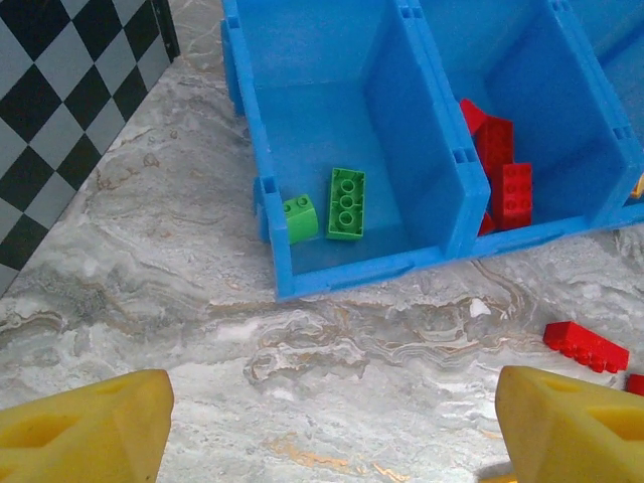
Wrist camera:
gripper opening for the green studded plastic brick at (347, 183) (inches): 1.2
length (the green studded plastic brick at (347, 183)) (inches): 2.7
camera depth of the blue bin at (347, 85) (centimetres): 41.9
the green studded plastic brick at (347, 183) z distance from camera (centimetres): 37.0
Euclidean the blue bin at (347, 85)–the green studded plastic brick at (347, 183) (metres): 0.122
